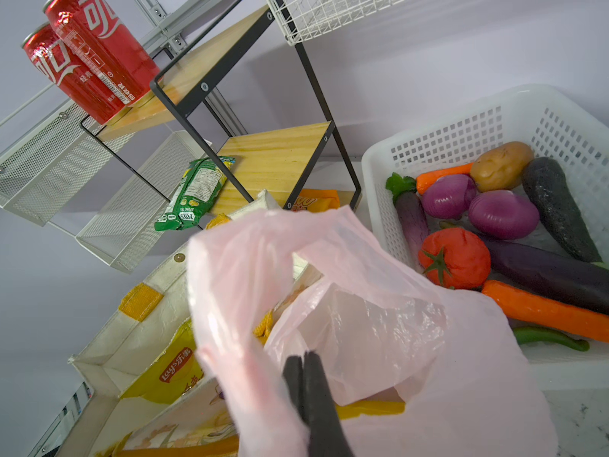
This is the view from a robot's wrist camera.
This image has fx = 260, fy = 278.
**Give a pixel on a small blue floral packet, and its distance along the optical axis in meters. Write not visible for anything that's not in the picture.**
not visible

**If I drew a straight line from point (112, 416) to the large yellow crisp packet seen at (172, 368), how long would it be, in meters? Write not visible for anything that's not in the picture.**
0.067 m.

